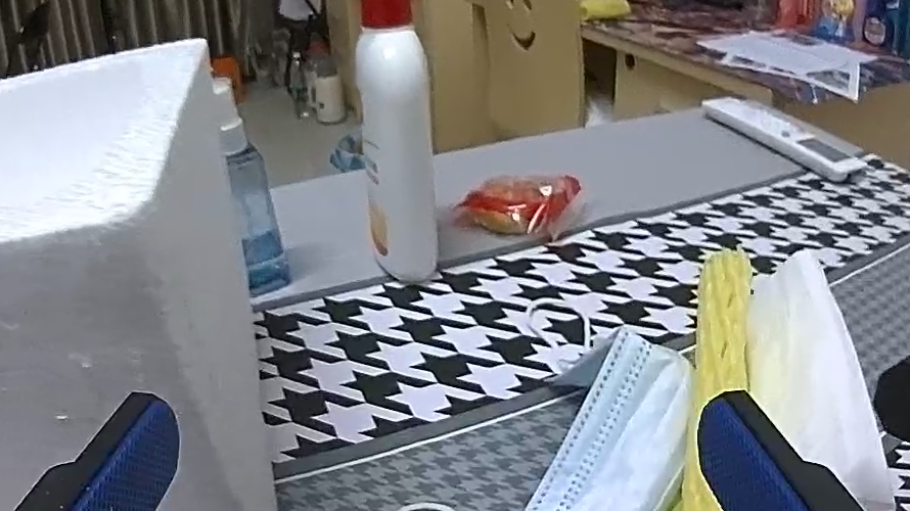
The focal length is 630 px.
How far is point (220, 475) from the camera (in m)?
0.151
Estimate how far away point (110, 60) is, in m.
0.248
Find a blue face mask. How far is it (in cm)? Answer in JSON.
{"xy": [604, 495], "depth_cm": 19.3}
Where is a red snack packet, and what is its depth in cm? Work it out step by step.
Pixel: (508, 204)
Endpoints: (458, 207), (571, 207)
Apparent size = 571 - 458 = 113 px
True size ≈ 7.6 cm
Depth = focal length * true size / apparent size = 630 * 7.6 / 113 = 42.4 cm
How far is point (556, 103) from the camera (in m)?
1.203
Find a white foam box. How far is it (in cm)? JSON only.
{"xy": [19, 256], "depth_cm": 10.8}
